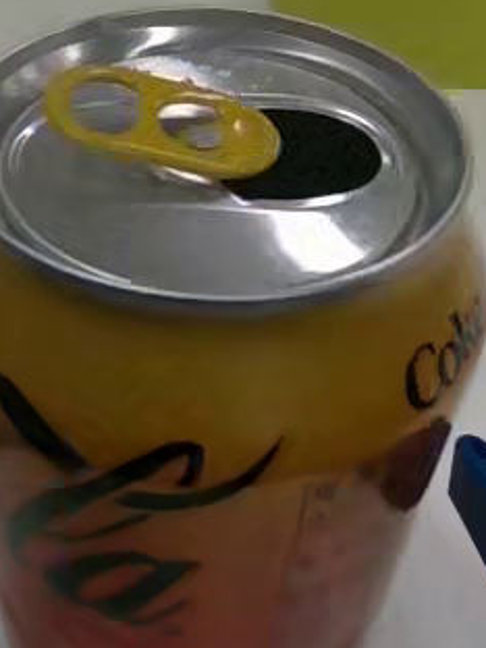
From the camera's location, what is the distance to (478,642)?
0.184m

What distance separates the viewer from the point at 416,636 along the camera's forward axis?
0.603 feet

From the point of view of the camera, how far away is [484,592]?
192 mm

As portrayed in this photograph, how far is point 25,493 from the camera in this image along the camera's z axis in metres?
0.091

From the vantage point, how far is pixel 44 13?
37.8 centimetres

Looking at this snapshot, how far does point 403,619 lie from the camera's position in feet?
0.610

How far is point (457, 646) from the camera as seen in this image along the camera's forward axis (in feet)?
0.600

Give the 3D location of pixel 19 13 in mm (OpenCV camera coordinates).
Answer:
(-108, -151, 376)

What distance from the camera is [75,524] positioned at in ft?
0.296

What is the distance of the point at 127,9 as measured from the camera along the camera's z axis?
15.09 inches
